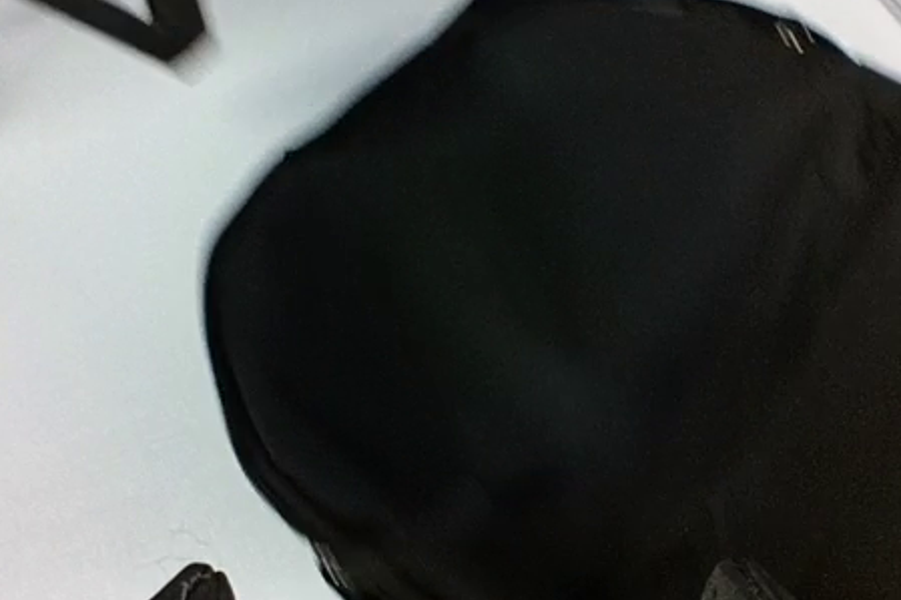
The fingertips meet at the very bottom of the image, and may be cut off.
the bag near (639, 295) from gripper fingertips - 161 mm
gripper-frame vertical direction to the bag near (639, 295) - down
